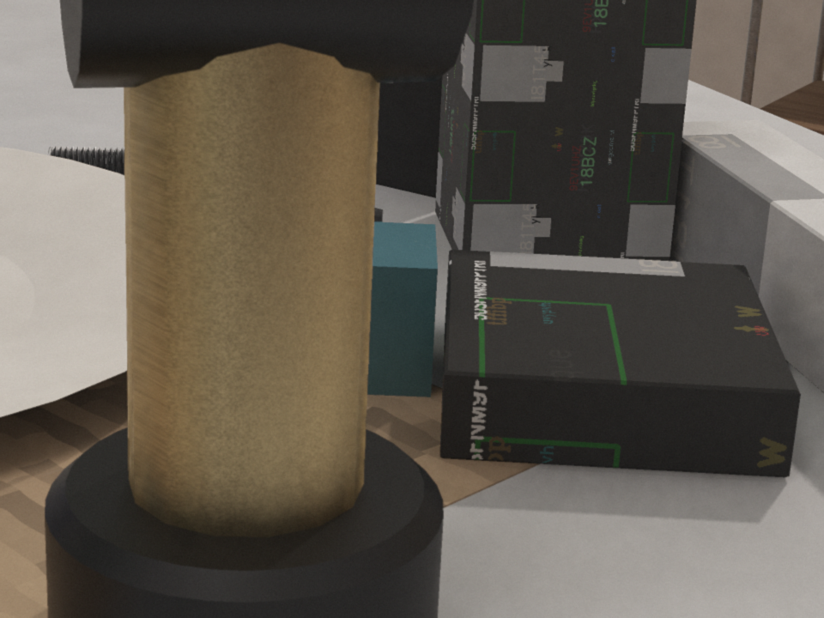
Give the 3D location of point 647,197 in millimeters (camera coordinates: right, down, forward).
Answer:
(75, -36, 564)

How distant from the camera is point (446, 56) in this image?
30.1cm

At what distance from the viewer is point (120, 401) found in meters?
0.46

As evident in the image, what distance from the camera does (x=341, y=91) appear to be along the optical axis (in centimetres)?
29.9

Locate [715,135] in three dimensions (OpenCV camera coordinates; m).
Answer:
(0.099, -0.057, 0.576)

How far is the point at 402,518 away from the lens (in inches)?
13.07

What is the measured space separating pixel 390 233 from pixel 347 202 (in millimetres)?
173

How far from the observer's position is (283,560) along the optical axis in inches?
12.41

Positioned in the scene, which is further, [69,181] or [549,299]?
[69,181]

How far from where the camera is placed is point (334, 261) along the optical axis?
1.018 feet

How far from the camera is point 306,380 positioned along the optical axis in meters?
0.32

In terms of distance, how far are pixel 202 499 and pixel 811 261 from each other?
229 mm

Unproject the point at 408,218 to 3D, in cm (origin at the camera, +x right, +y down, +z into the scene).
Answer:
(-0.1, -3.2, 61.4)

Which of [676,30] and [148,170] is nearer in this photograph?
[148,170]

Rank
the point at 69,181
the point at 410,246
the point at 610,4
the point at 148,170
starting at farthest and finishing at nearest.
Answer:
the point at 69,181
the point at 610,4
the point at 410,246
the point at 148,170

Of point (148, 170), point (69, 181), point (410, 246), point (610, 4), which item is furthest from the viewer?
point (69, 181)

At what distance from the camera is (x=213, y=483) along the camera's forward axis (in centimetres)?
31.8

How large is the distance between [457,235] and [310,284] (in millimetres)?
266

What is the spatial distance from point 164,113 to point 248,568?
0.267 feet

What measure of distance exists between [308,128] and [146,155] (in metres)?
0.03

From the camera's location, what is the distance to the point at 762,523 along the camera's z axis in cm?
41.3

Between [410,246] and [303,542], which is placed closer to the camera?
[303,542]

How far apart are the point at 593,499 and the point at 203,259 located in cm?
15.1
